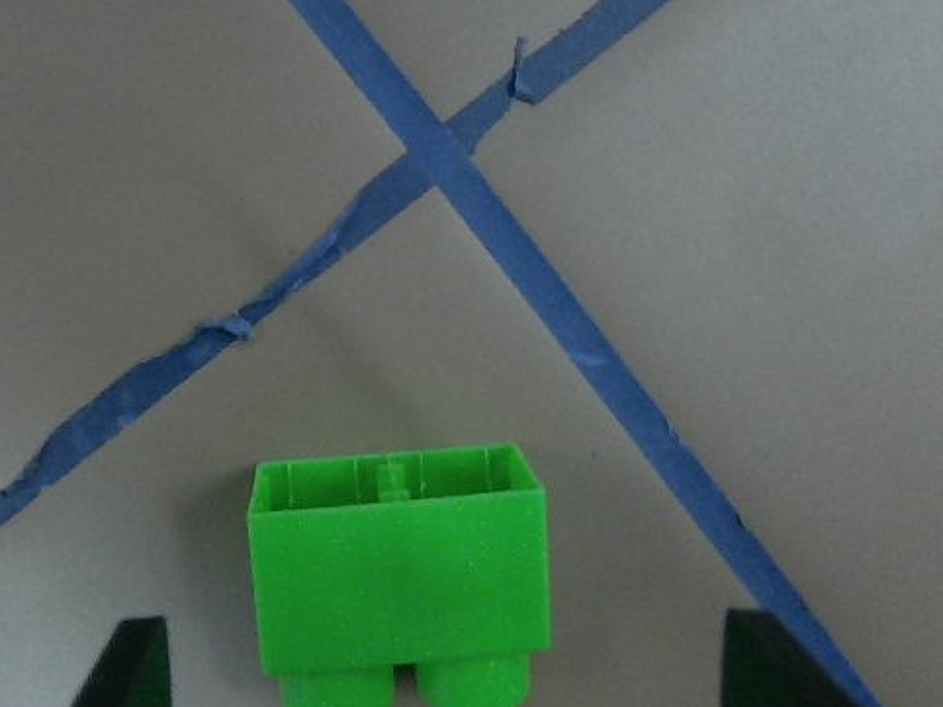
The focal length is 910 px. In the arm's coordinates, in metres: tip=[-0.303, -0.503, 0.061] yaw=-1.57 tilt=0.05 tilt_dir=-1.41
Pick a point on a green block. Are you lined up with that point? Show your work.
Green block: pixel (405, 557)
Going straight down, the gripper lands at: (424, 570)
Error right in the picture ≈ -0.004 m
Error up in the picture ≈ 0.003 m
Picture right, in the arm's axes = (cos(yaw), sin(yaw)) = (cos(-1.57), sin(-1.57)) = (0.001, -1.000)
Picture up, in the arm's axes = (-sin(yaw), cos(yaw)) = (1.000, 0.001)
Move = error right * picture right + error up * picture up = -0.004 * (0.001, -1.000) + 0.003 * (1.000, 0.001) = (0.003, 0.004) m
New position = tip + move = (-0.303, -0.503) + (0.003, 0.004) = (-0.300, -0.499) m
Distance to move = sqrt(0.003^2 + 0.004^2) = 0.005 m
Lined up (within 0.02 m)? 0.005 < 0.02, so yes
